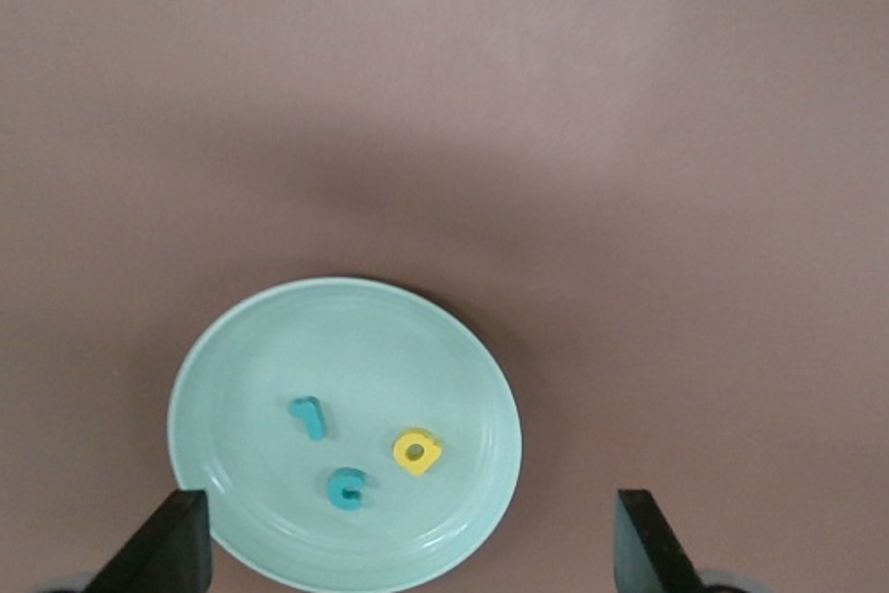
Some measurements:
<question>Quick one: is the glossy mint plate seen at <387, 364> leftward of the tool tip?</question>
<answer>Yes.</answer>
<question>If the gripper moves 15 cm in the direction it points, is it still short of the glossy mint plate seen at <387, 364>, or not?</question>
<answer>Yes.</answer>
